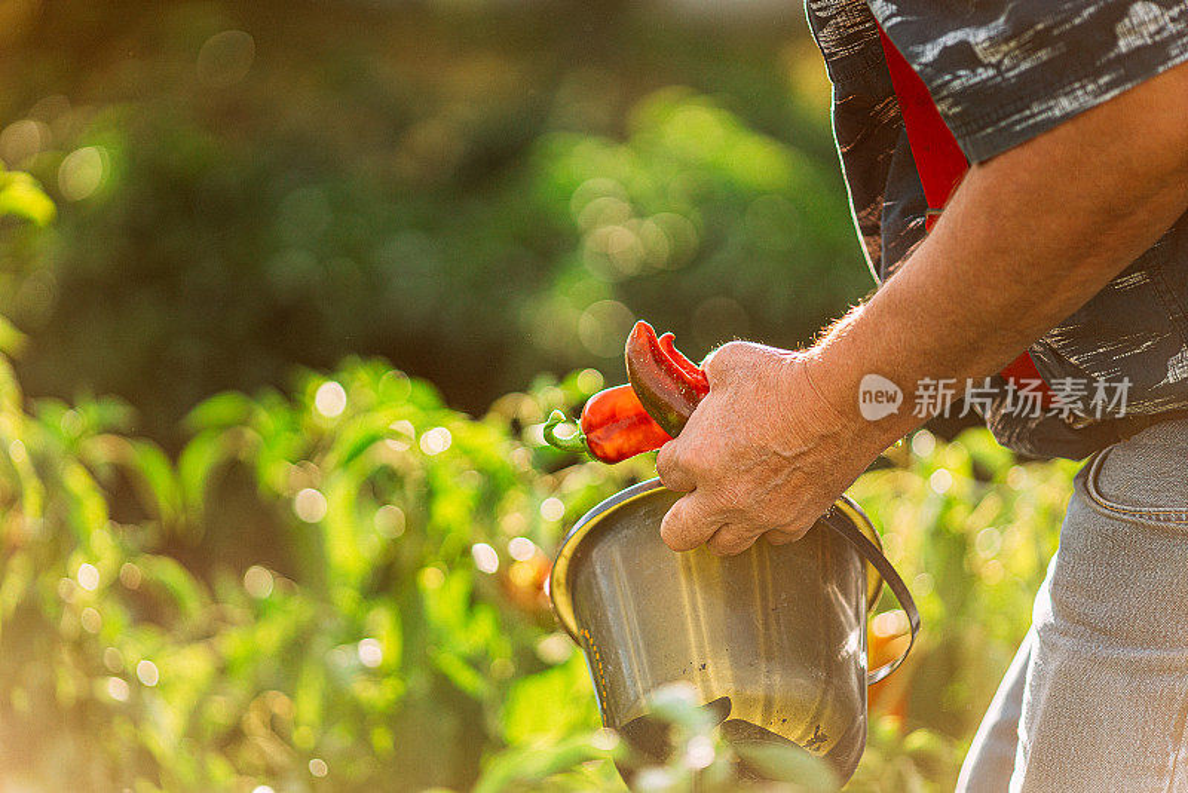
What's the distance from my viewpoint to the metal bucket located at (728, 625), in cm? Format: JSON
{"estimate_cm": 115.8}
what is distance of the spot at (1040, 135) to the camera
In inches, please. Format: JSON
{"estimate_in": 37.8}
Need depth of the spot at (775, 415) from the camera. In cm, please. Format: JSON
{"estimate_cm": 105.9}
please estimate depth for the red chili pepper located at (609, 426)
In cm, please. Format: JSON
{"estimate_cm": 118.6}
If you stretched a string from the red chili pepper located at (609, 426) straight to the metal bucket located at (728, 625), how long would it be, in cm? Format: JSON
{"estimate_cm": 15.1}
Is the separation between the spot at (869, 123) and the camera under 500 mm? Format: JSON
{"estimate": false}
